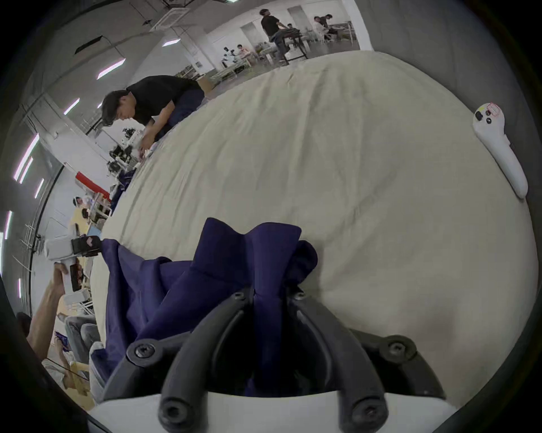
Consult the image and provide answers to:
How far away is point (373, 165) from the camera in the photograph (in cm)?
12.4

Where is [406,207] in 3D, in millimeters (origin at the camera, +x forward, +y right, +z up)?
(97, 106, 7)

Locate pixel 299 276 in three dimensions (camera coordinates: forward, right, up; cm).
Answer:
(10.0, 1.9, -3.9)

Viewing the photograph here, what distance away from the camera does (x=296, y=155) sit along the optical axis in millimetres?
171

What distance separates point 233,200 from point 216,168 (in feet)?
0.29

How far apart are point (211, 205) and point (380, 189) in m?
0.19

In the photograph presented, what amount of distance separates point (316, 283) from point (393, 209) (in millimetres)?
82

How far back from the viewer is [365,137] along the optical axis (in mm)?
142

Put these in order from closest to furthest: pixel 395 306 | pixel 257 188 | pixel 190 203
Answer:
pixel 395 306
pixel 257 188
pixel 190 203

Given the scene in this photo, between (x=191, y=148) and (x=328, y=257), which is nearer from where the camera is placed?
(x=328, y=257)

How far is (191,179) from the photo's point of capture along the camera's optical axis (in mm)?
259

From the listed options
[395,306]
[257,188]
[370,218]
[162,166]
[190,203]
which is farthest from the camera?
[162,166]

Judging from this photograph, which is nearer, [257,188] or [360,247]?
[360,247]

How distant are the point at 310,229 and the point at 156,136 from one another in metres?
1.22

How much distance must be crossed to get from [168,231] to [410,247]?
298mm

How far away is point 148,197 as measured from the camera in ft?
1.16

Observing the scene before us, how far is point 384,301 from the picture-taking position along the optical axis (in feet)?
0.26

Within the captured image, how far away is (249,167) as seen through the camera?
196 millimetres

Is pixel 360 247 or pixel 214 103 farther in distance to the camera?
pixel 214 103

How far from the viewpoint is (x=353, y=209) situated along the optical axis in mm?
117

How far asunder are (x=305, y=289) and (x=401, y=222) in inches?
3.46

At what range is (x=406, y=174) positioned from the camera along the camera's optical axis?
0.347 feet

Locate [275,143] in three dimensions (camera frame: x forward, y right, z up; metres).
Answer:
(0.198, 0.006, 0.098)
